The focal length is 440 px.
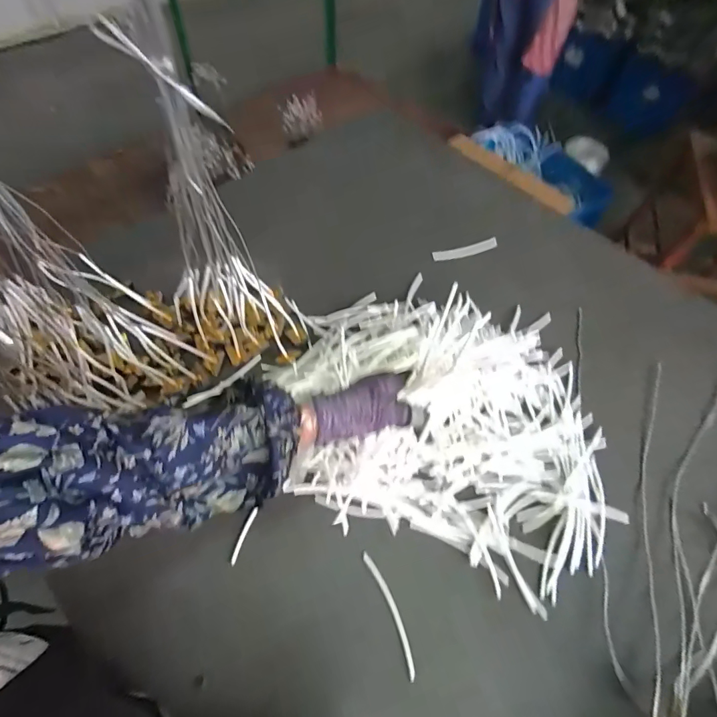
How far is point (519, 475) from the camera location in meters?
0.570

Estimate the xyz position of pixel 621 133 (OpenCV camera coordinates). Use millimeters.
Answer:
(1309, -1123, 2183)

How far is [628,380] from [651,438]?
0.089m

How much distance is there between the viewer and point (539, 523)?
0.539 metres

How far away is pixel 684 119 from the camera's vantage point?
1.958 m

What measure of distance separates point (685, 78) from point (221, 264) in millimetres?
2401

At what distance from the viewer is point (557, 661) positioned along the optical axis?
0.489 m

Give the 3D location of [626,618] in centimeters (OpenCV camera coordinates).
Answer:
(30.0, 29.1, 49.1)

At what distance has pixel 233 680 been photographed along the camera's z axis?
1.478 feet

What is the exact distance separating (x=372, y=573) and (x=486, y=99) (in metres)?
2.008

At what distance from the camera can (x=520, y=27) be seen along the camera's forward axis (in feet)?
5.483

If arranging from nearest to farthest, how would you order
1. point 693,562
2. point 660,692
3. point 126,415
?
point 126,415 < point 660,692 < point 693,562

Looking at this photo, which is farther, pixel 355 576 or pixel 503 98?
pixel 503 98

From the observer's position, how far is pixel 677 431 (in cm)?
61.3

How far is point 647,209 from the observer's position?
4.947ft

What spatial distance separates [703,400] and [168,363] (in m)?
0.769

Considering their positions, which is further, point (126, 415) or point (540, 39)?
point (540, 39)

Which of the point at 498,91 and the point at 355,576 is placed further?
the point at 498,91

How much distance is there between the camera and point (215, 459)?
1.260ft

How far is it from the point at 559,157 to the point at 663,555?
1586 millimetres

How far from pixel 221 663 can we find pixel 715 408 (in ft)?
2.376

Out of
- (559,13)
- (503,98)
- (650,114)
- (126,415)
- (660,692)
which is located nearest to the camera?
(126,415)

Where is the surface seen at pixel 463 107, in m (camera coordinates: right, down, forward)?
(0.488, -1.172, 2.043)
